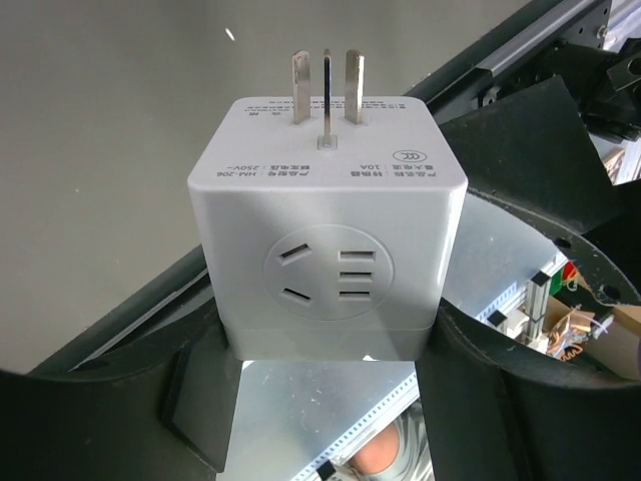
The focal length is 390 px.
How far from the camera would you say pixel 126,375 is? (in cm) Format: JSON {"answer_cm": 6.3}
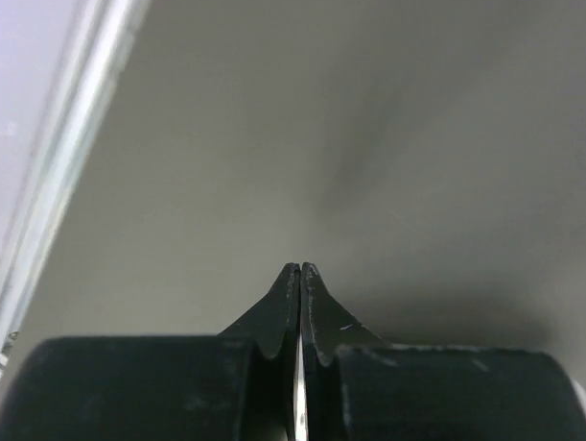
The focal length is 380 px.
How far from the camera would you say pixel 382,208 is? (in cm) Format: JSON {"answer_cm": 15.8}
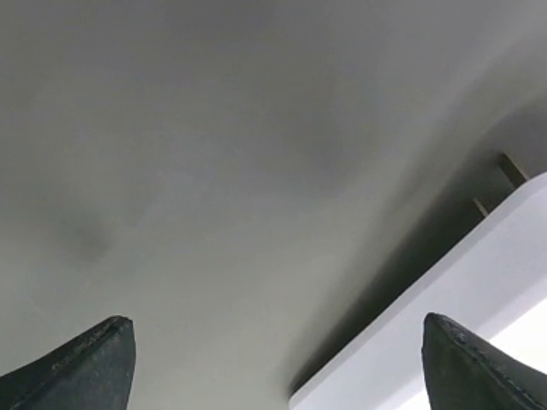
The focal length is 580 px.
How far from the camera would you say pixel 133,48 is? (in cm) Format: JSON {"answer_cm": 13.0}
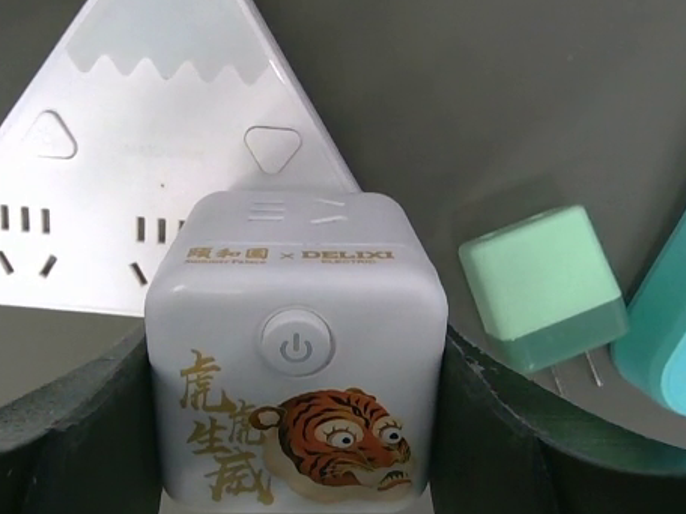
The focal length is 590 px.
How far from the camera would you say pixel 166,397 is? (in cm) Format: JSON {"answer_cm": 10.8}
